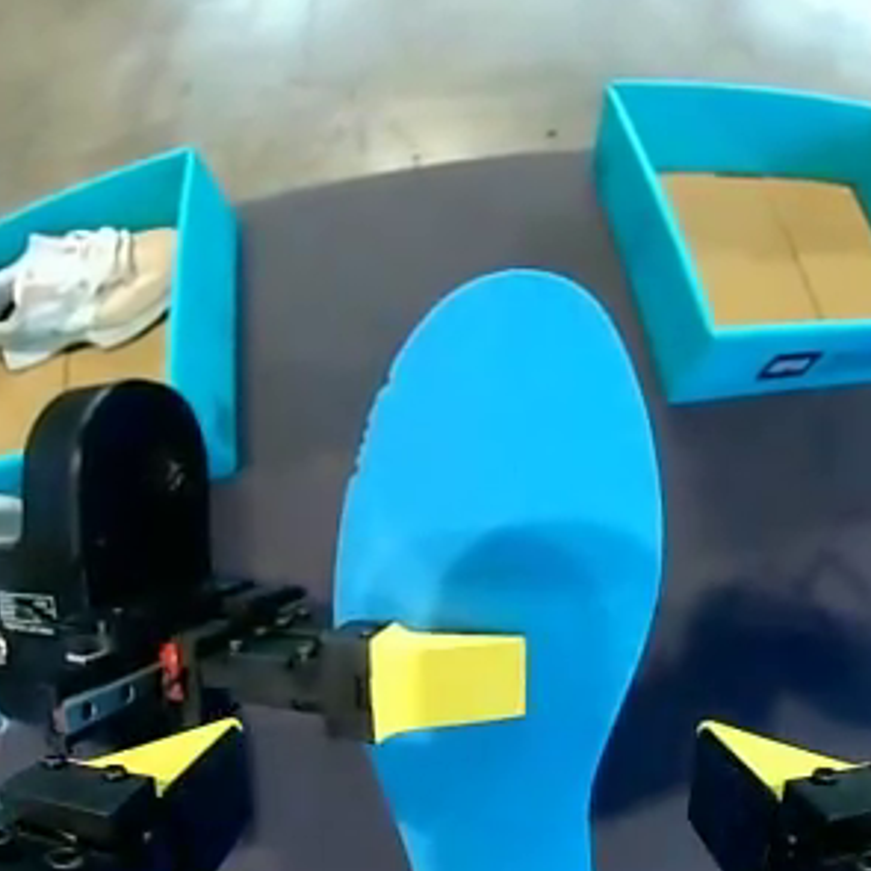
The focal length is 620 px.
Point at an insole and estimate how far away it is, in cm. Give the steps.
Position in the image: (506, 583)
Endpoints: (333, 591), (644, 649)
Apparent size = √((644 - 333)² + (649 - 591)²) = 316 px
Actual size ≈ 8.5 cm
Distance from the camera = focal length × actual size / apparent size = 620 × 8.5 / 316 = 16.7 cm
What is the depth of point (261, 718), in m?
0.51
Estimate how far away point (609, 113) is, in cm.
50.6
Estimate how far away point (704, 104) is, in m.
0.51
